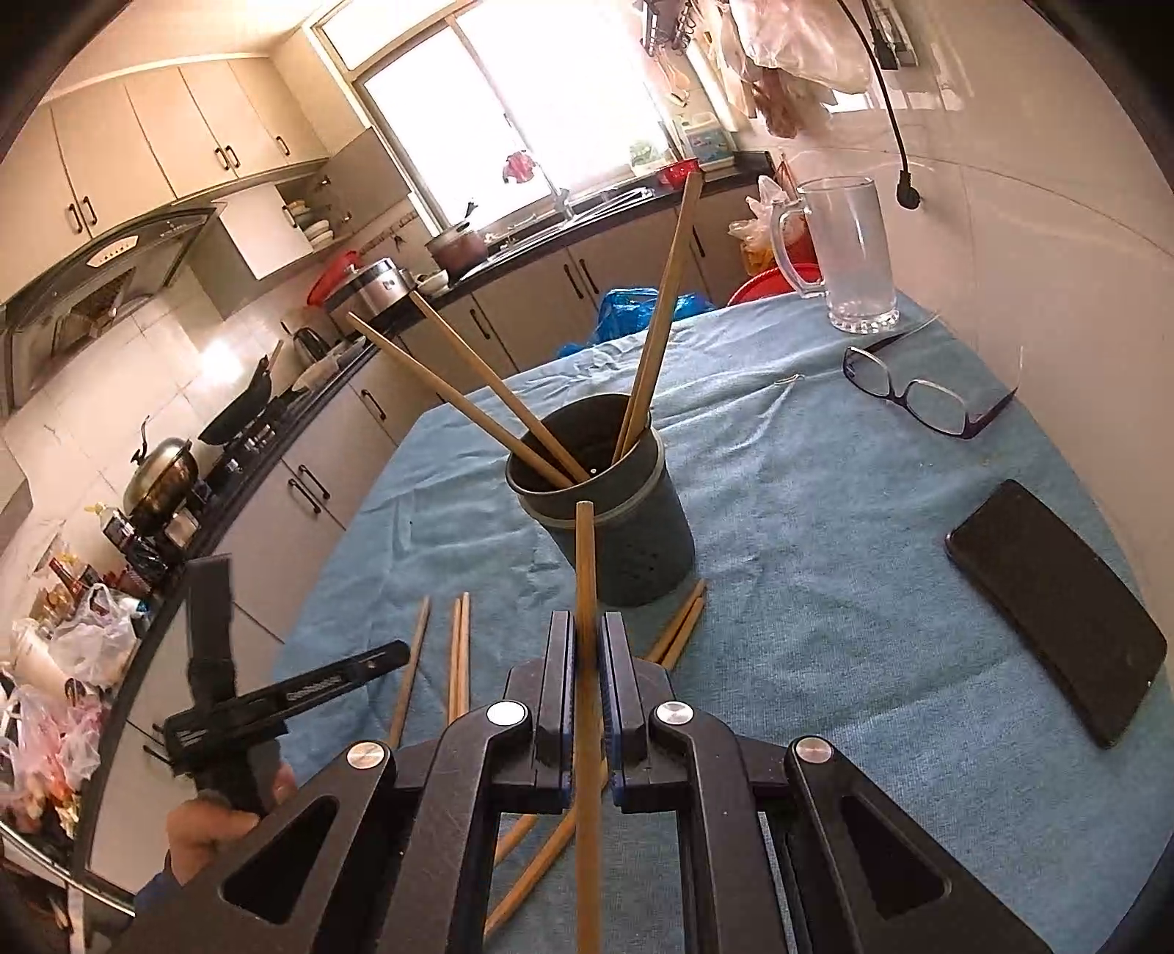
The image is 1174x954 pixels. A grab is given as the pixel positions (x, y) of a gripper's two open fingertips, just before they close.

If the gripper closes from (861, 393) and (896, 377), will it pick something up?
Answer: Yes

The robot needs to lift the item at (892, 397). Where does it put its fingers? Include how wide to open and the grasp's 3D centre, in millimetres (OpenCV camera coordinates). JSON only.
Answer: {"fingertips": [[842, 371], [923, 407]], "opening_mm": 82, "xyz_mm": [234, -93, 283]}

